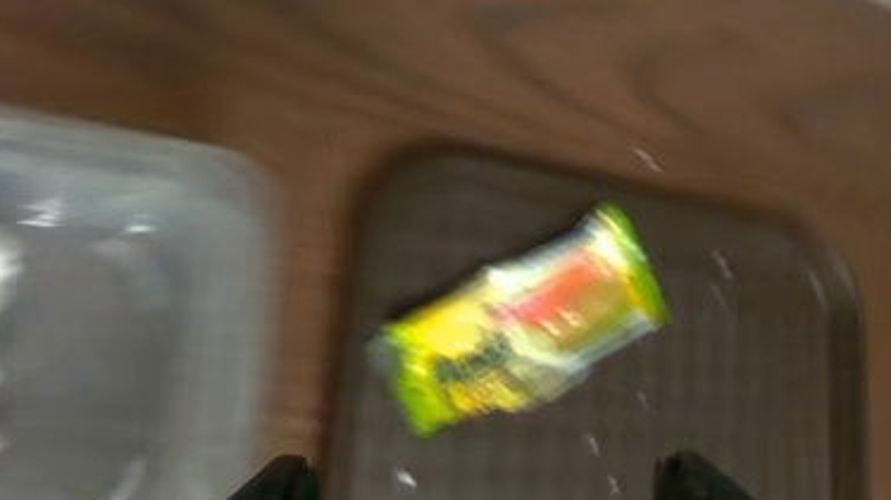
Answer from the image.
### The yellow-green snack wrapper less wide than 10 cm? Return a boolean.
true

